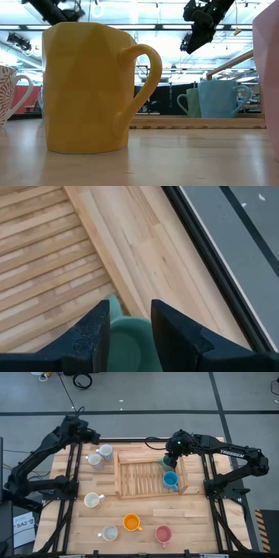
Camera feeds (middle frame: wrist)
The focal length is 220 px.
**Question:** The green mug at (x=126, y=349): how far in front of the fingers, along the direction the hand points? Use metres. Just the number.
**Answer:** 0.146

